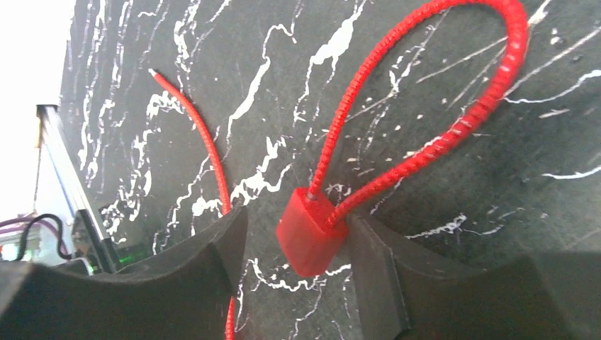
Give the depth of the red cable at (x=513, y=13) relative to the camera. 10 centimeters
